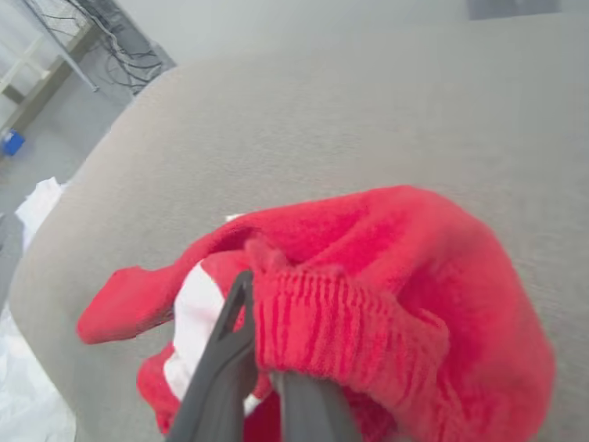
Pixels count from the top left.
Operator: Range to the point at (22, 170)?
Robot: About 73.6 inches
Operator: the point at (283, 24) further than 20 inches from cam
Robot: Yep
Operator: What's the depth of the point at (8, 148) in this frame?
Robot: About 81.6 inches
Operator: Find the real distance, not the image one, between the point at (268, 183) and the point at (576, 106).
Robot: About 9.0 inches
